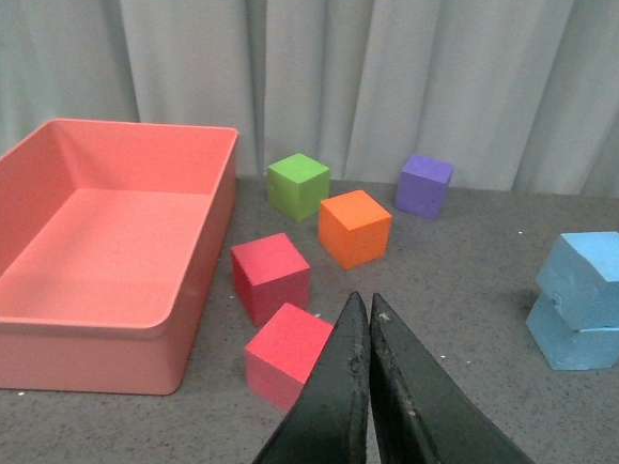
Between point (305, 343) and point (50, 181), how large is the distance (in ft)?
1.360

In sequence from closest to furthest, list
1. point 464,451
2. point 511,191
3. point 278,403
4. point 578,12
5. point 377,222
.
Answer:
point 464,451
point 278,403
point 377,222
point 578,12
point 511,191

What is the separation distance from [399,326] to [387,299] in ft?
1.271

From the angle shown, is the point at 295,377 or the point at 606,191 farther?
the point at 606,191

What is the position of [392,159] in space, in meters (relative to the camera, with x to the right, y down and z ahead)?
(0.125, -0.107, 0.633)

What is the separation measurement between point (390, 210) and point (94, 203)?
406mm

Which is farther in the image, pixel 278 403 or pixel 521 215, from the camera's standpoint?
pixel 521 215

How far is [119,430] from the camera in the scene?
33.4cm

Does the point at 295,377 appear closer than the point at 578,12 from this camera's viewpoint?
Yes

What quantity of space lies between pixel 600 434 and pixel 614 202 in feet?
1.477

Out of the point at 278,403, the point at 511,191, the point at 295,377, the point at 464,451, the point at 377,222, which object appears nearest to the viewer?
the point at 464,451

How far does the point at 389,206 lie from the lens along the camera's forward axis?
0.612 metres

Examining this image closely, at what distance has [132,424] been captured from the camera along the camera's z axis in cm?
33.8

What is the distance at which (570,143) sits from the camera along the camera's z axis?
24.17 inches

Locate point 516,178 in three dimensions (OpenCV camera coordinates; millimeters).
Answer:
(330, -86, 667)

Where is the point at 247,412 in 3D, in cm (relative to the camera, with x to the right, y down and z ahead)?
(-5.1, 14.8, 35.0)

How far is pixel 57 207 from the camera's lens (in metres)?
0.558

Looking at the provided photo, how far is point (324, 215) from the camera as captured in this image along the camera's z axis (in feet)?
1.651

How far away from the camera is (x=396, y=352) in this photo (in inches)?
3.03

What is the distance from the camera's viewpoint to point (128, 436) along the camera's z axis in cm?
33.0

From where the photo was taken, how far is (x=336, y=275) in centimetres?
49.2

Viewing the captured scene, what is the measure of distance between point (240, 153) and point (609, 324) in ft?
1.640

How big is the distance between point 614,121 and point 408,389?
2.263 feet
